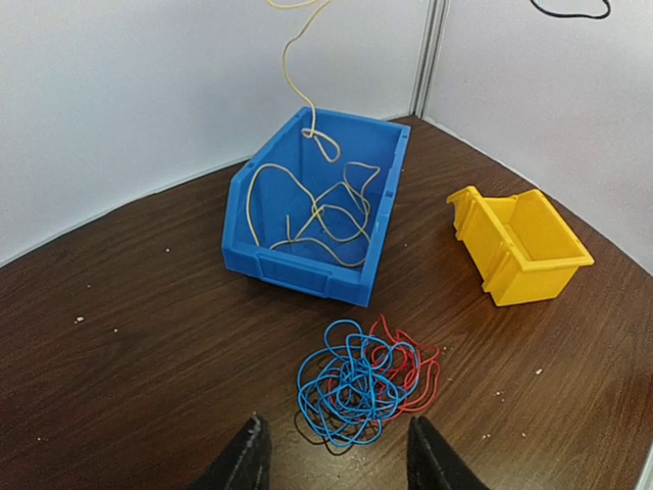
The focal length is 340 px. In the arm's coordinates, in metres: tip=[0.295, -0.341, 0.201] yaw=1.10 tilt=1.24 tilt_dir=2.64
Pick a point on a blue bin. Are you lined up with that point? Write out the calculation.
Blue bin: at (316, 209)
Going straight down, the gripper lands: below the image
Gap right in the image ≈ -0.016 m
Gap up in the image ≈ 0.342 m
Image right, in the arm's axes = (cos(yaw), sin(yaw)) = (cos(1.10), sin(1.10)) = (0.454, 0.891)
Image up, in the arm's axes = (-sin(yaw), cos(yaw)) = (-0.891, 0.454)
Move = gap right × image right + gap up × image up = -0.016 × (0.454, 0.891) + 0.342 × (-0.891, 0.454) = (-0.312, 0.141) m
Goal = tip + move = (0.295, -0.341) + (-0.312, 0.141) = (-0.017, -0.200) m
Length of the move = √((-0.312)² + 0.141²) = 0.342 m
Lined up (within 0.02 m)? 0.342 ≥ 0.02, so no
